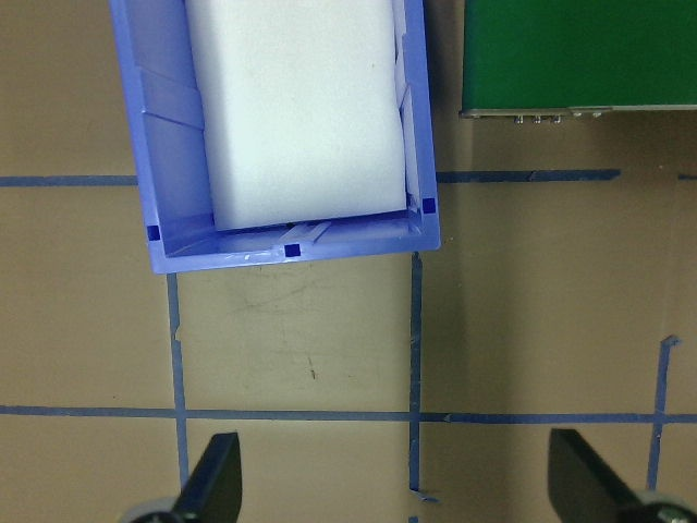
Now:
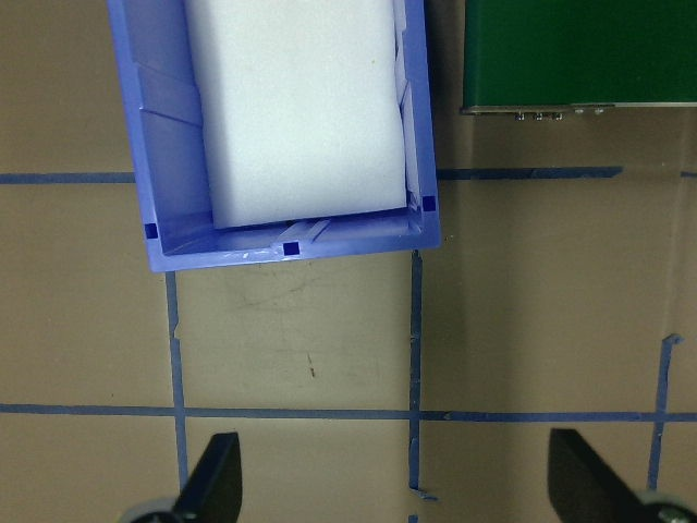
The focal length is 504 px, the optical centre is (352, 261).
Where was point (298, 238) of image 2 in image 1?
[299, 240]
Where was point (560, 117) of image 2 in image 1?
[558, 120]
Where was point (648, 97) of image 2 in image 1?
[646, 100]
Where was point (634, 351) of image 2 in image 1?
[633, 352]
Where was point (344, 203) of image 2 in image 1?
[345, 205]
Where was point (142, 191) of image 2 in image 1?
[144, 192]
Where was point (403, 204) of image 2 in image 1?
[403, 206]
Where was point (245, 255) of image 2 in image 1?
[246, 257]
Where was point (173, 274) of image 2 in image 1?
[175, 275]
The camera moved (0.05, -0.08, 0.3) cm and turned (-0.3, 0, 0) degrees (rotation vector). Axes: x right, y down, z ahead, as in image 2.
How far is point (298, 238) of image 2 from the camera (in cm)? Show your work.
Same point in image 1: (299, 240)
Lens distortion: small
With the camera's turn undone = (299, 240) rotated by (0.3, 0, 0) degrees = (299, 237)
Parallax in x = 299 - 298 = 1 px, too small to triangulate
Estimated depth ~ 35.3 cm
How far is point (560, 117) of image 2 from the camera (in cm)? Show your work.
Same point in image 1: (558, 120)
Lens distortion: small
With the camera's turn undone = (558, 120) rotated by (0.3, 0, 0) degrees = (558, 117)
Parallax in x = 558 - 560 = -2 px, too small to triangulate
Estimated depth ~ 42.9 cm
